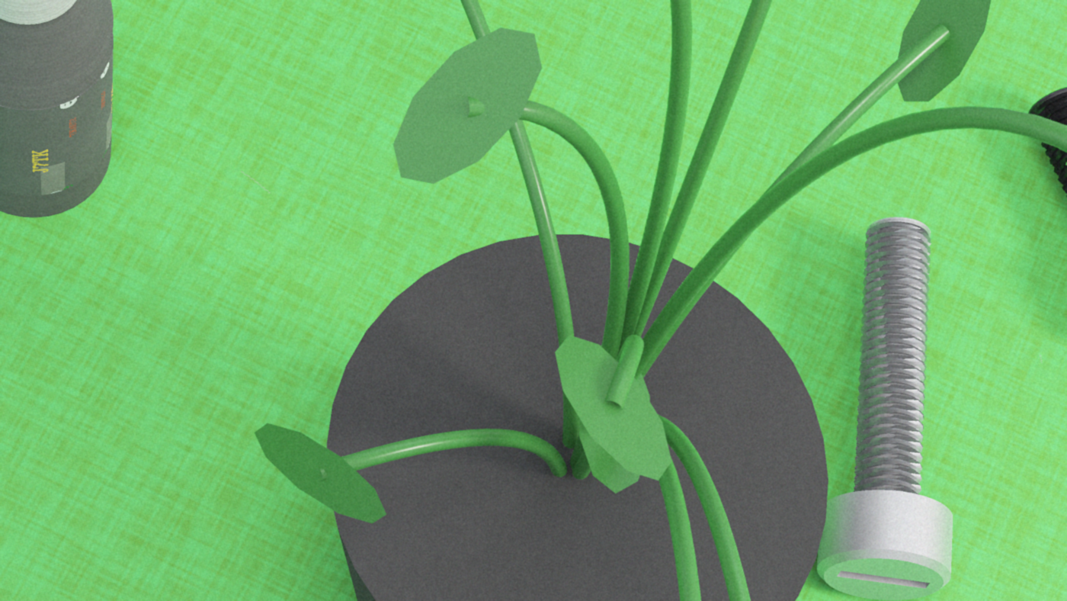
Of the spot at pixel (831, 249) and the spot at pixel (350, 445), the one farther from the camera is the spot at pixel (831, 249).
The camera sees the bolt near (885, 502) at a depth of 81.5 cm.
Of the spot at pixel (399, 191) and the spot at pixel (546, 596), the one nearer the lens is the spot at pixel (546, 596).
